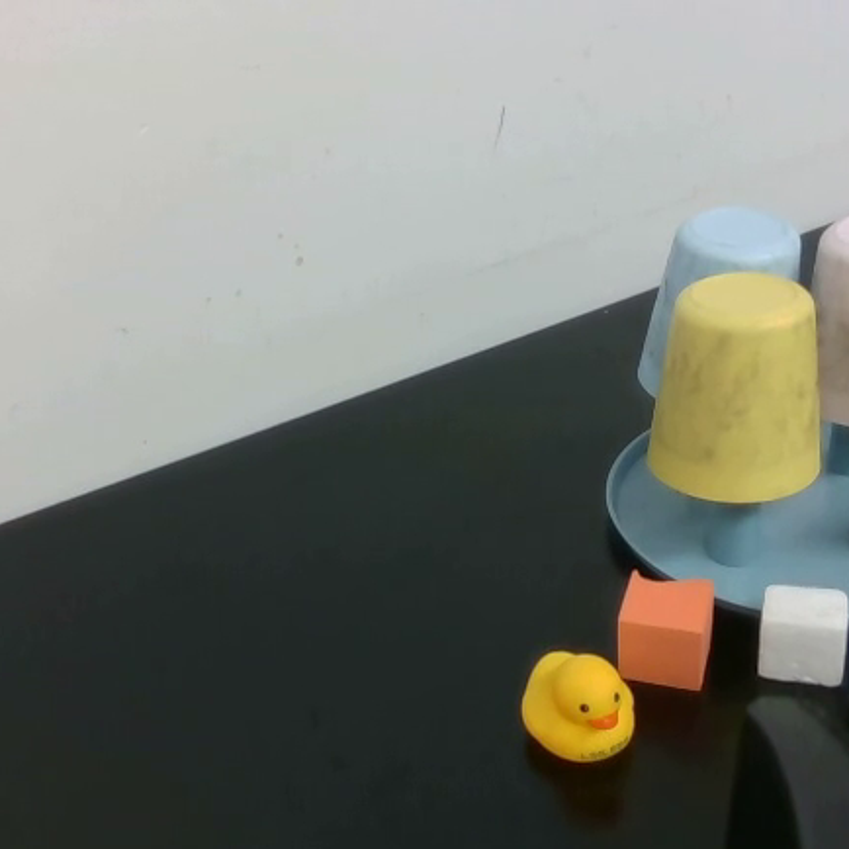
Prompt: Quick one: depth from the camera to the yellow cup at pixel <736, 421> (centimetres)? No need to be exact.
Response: 56

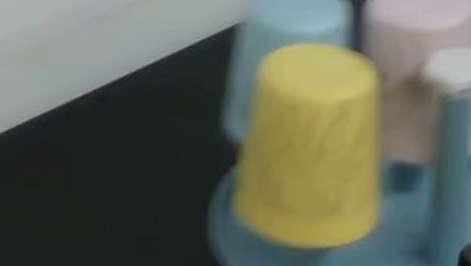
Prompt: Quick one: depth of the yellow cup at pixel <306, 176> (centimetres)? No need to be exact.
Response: 49

